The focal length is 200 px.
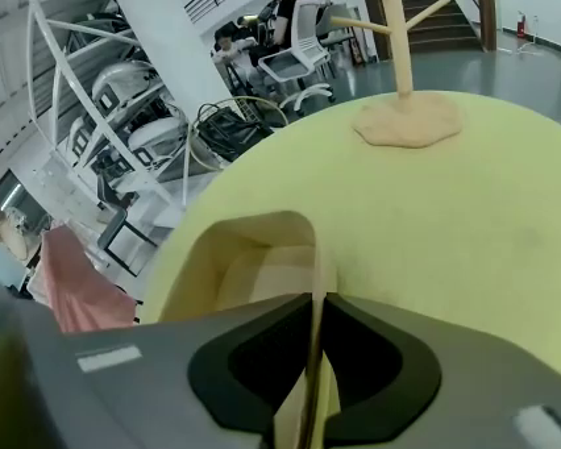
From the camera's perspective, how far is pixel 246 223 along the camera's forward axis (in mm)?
164

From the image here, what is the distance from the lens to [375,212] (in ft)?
0.550

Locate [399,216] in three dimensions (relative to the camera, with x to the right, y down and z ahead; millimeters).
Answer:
(104, -5, 153)

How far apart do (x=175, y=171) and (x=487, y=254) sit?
7.791ft

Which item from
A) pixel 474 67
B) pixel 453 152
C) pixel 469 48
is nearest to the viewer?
pixel 453 152

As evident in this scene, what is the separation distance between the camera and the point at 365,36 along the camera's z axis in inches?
60.38

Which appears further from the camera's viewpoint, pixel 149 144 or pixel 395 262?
pixel 149 144

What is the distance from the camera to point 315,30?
3.533 ft

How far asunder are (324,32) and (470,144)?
2318 millimetres

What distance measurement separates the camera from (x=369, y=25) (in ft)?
0.443

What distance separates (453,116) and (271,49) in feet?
5.162

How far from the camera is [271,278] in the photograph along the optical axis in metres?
0.167

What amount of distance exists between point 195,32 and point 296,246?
1437mm

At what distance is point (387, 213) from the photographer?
0.527 feet

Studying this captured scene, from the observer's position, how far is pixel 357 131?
0.243m

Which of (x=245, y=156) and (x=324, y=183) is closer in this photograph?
(x=324, y=183)

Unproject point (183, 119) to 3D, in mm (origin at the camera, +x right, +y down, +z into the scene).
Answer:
(-672, -674, 1190)

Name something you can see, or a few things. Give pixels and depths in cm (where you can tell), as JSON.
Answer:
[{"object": "hollow container", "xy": [241, 264], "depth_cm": 18.7}, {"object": "thin wall", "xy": [320, 279]}]
